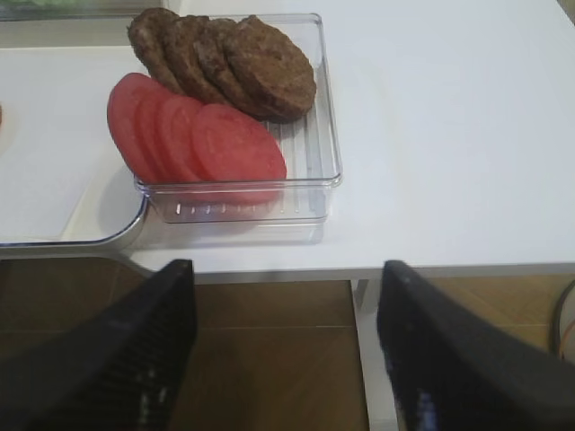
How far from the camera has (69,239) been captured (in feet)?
0.998

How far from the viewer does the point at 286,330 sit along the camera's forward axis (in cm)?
106.9

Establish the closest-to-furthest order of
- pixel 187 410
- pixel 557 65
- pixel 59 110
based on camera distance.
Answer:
pixel 59 110, pixel 557 65, pixel 187 410

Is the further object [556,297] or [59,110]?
[556,297]

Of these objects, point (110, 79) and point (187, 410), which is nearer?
point (110, 79)

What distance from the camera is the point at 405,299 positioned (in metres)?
0.099

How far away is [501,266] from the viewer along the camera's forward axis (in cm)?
30.1

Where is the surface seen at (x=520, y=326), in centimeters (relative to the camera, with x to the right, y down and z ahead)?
(54.2, 29.3, 104.0)

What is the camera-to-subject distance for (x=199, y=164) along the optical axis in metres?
0.284

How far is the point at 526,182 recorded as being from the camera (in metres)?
0.343

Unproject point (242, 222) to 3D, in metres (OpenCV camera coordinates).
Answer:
(-0.035, 0.015, 0.317)

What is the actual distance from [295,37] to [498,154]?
201 mm

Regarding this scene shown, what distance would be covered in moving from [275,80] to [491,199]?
190 millimetres

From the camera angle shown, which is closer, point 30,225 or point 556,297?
point 30,225

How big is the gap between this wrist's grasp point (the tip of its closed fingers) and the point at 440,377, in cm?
5.1

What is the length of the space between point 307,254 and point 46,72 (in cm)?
30.8

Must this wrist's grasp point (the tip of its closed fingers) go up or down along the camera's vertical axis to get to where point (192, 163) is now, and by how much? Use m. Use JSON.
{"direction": "up", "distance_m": 0.050}

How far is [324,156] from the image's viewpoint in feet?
1.158

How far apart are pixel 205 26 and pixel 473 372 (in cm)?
34.5

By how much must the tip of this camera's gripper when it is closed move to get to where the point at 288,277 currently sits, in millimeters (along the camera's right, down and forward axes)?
(0, 27, 180)

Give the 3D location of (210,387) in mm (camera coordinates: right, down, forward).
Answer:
(-180, 421, 1001)

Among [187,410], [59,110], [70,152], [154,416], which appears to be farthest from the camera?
[187,410]

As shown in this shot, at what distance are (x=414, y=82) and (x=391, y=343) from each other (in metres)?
0.348

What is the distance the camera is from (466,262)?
0.986ft

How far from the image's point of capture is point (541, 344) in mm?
1015

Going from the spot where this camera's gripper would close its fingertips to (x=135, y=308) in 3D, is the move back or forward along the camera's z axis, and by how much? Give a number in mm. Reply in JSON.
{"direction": "back", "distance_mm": 34}

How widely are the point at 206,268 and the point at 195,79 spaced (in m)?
0.139
